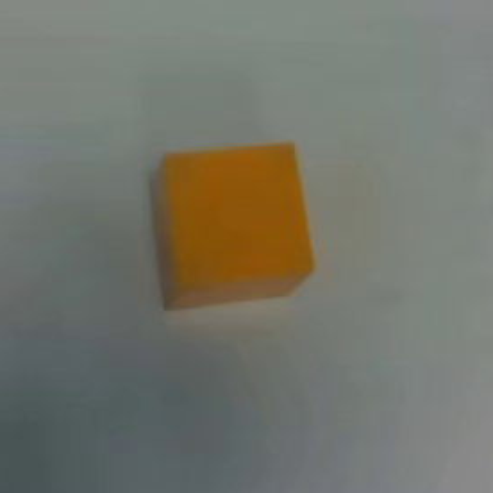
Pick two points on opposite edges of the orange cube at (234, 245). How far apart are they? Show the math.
Actual size: about 4.5 cm
Edges: (222, 150), (241, 299)
Size in the image = sqrt((241 - 222)^2 + (299 - 150)^2) = 150 px
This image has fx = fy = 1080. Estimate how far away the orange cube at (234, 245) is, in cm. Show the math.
Depth = focal length * actual size / size in the image = 1080 * 4.5 / 150 = 32.4 cm
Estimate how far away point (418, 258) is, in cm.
35.5
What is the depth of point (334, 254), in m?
0.351
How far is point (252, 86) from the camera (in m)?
0.362
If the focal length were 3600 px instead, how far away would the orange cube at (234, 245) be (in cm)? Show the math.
Depth = focal length * actual size / size in the image = 3600 * 4.5 / 150 = 108.0 cm
